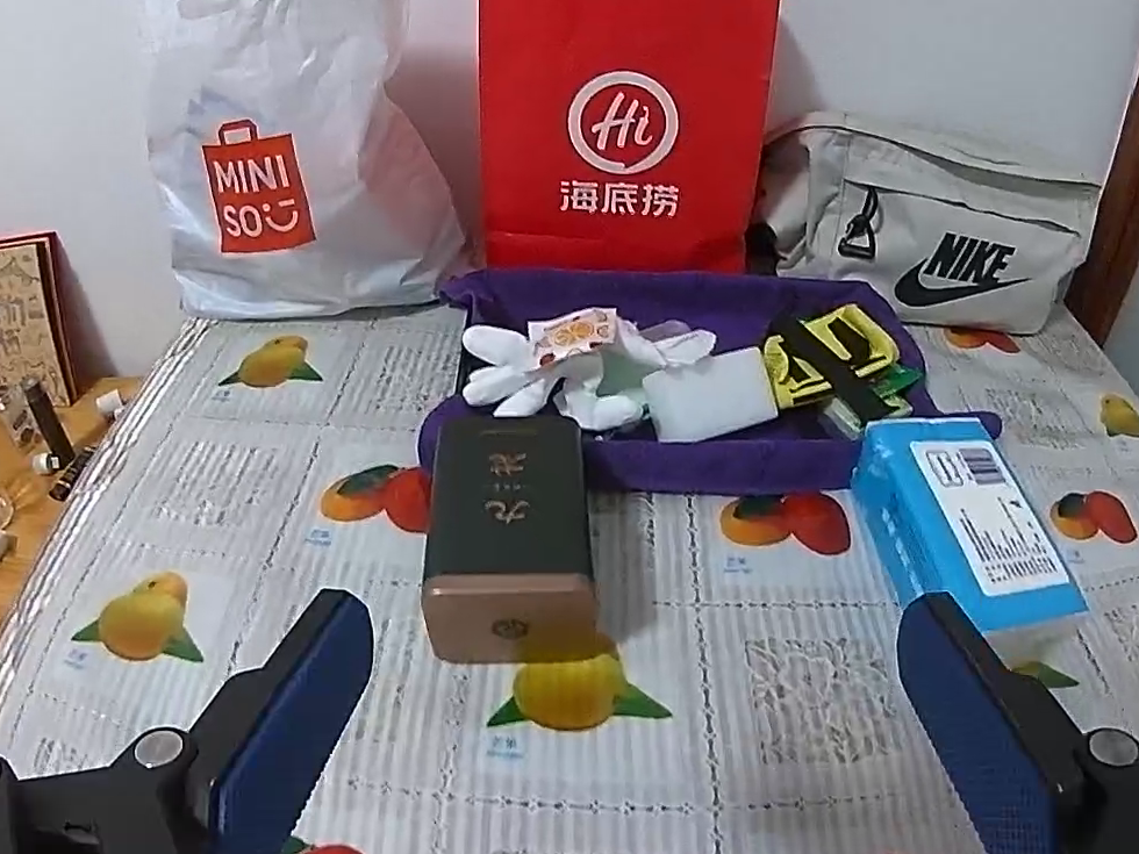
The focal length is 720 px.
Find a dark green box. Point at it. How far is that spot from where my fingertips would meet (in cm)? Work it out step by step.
Where the fingertips would meet: pixel (634, 590), depth ≈ 13.1 cm
Dark green box: pixel (509, 528), depth ≈ 33.1 cm
Ahead = object depth - fingertip depth = 33.1 - 13.1 = 20.0 cm
Right of the fingertips ≈ -5.9 cm
Down from the fingertips ≈ 2.4 cm
Total distance = √(ahead² + right² + down²) = √(20.0² + (-5.9)² + 2.4²) = 21.0 cm
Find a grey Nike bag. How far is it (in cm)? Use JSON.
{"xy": [939, 231], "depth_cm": 57.8}
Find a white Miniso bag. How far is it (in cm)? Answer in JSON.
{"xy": [277, 144], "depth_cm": 42.6}
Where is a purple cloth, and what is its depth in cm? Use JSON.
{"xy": [718, 464], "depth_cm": 43.0}
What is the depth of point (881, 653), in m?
0.36
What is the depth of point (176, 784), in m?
0.06
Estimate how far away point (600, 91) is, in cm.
50.9
